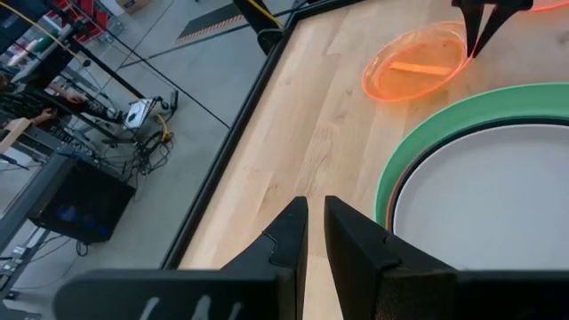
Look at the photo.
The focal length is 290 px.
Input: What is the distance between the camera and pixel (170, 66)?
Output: 3783mm
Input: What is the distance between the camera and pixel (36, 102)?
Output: 2389mm
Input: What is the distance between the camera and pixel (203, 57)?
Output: 3404mm
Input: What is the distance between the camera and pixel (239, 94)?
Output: 2504mm
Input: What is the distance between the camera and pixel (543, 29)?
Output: 366mm
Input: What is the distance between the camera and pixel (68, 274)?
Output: 2225mm
